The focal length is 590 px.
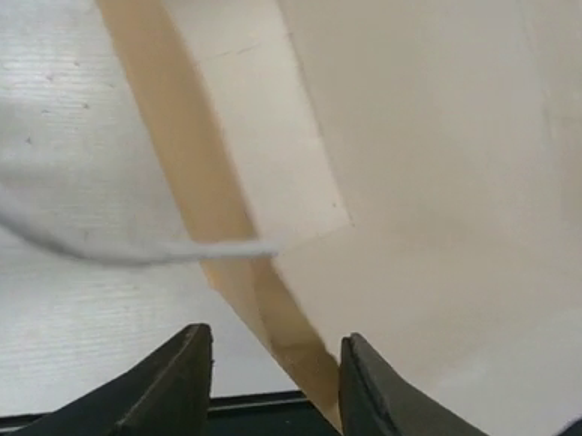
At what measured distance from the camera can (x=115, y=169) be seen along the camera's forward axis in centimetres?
37.3

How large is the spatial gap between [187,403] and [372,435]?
1.91 inches

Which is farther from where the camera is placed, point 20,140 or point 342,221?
point 342,221

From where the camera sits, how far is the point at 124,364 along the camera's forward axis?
387 millimetres

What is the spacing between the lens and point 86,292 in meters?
0.376

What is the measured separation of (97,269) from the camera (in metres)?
0.376

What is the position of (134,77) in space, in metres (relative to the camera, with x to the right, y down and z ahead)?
(-0.093, -0.083, 0.360)

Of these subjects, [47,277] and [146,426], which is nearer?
[146,426]

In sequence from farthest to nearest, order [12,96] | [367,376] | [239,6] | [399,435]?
[239,6] → [12,96] → [367,376] → [399,435]

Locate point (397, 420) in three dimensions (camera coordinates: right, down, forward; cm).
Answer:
(1.5, 2.9, 8.2)

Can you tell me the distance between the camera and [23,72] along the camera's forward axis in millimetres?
355

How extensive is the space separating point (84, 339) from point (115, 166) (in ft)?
0.372

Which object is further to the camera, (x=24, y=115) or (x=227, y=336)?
(x=227, y=336)

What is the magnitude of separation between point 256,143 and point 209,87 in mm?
46

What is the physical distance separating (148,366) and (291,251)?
11.86 inches

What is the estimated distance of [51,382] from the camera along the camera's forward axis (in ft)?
1.232

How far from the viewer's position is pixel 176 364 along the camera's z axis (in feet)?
0.350

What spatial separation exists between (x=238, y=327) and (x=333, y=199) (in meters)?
0.110

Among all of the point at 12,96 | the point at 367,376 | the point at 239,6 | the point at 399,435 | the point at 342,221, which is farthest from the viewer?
the point at 342,221

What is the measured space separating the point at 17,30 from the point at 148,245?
147mm

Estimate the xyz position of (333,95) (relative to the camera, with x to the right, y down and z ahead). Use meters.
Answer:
(0.028, -0.082, 0.406)

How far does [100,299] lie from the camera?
379mm

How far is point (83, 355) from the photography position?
0.379 metres
